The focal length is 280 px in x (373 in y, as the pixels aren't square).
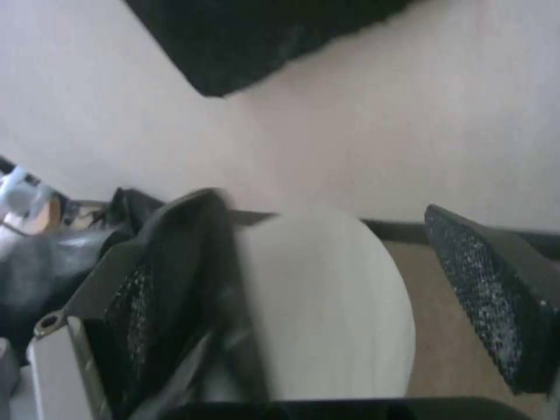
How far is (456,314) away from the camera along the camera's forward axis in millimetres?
491

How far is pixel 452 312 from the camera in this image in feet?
1.619

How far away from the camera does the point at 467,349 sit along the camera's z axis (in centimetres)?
46.4

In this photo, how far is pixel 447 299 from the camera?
19.92 inches
